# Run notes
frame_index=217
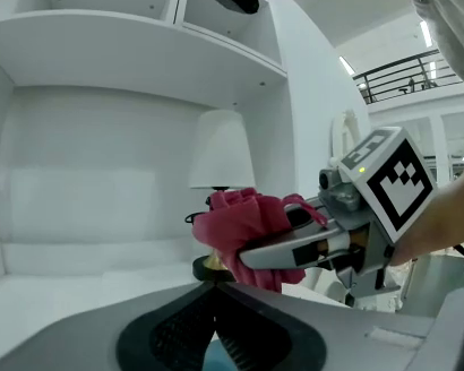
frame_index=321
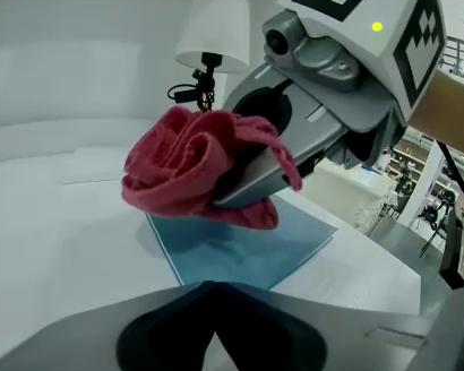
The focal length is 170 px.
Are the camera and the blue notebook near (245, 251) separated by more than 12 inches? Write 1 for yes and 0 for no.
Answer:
0
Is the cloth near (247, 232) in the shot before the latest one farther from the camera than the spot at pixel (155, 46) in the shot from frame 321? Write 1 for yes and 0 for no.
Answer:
0
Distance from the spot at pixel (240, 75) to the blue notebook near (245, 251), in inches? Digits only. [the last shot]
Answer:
18.8
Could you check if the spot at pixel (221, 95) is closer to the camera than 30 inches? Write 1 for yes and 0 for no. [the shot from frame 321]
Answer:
1
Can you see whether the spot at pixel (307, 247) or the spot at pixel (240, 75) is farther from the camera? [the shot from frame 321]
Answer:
spot at pixel (240, 75)
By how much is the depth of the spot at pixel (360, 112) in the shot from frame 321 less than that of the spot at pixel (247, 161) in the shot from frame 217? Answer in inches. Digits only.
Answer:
10.9
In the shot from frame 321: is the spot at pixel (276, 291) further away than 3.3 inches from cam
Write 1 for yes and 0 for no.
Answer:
1
